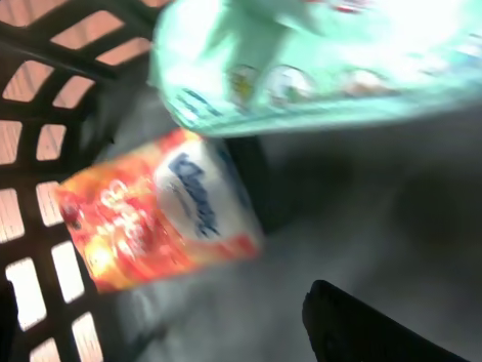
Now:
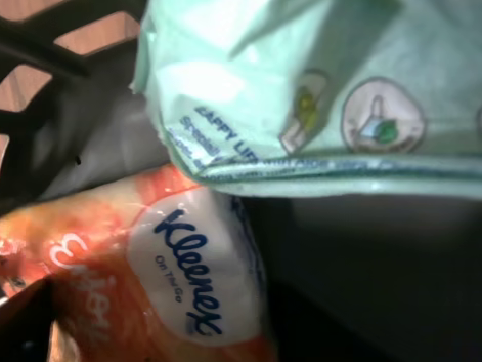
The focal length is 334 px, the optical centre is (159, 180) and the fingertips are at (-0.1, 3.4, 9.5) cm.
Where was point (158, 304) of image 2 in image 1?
[174, 220]
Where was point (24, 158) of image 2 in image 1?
[75, 142]
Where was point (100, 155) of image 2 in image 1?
[128, 135]
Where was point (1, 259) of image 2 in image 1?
[67, 207]
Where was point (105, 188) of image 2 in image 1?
[136, 148]
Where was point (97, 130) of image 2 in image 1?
[125, 117]
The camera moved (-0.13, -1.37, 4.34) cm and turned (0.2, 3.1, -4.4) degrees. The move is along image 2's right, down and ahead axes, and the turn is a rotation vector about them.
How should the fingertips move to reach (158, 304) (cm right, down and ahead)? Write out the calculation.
Match in image 1: (174, 220)
Lens distortion: small
Corrected for the turn = (174, 220) rotated by (-0.2, -3.1, 4.4) degrees = (153, 221)
Disparity in y = 221 − 304 = -83 px
Pixels from centre = 221 − 180 = 41 px
Depth = (focal length × move down − pixels from centre × move ahead) ÷ disparity = (334 × (-1.37) − 41 × 4.34) ÷ (-83) = (-457.58 − 177.94) ÷ (-83) = -635.52 ÷ (-83) = 7.7 cm
Right of the camera = (x − centre x) × depth ÷ focal length = (158 − 159) × 7.7 ÷ 334 = 0.0 cm
Down from the camera = (y − centre y) × depth ÷ focal length = (304 − 180) × 7.7 ÷ 334 = 2.9 cm
From the fingertips = (right, down, depth) − fingertips = (0.0, 2.9, 7.7) − (-0.1, 3.4, 9.5) = (0.1, -0.5, -1.8) cm
Is that point where the fingertips would close? maybe
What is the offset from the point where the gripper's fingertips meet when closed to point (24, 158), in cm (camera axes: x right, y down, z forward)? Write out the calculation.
Match in image 1: (75, 142)
Lens distortion: small
Corrected for the turn = (75, 142) rotated by (-0.2, -3.1, 4.4) degrees = (59, 135)
Disparity in x = 59 − 24 = 35 px
Pixels from centre = 59 − 159 = -100 px
Depth = (focal length × move right − pixels from centre × move ahead) ÷ disparity = (334 × (-0.13) − (-100) × 4.34) ÷ 35 = (-43.42 − (-434)) ÷ 35 = 390.58 ÷ 35 = 11.2 cm
Right of the camera = (x − centre x) × depth ÷ focal length = (24 − 159) × 11.2 ÷ 334 = -4.5 cm
Down from the camera = (y − centre y) × depth ÷ focal length = (158 − 180) × 11.2 ÷ 334 = -0.7 cm
From the fingertips = (right, down, depth) − fingertips = (-4.5, -0.7, 11.2) − (-0.1, 3.4, 9.5) = (-4.4, -4.1, 1.7) cm
Is that point where the fingertips would close? no
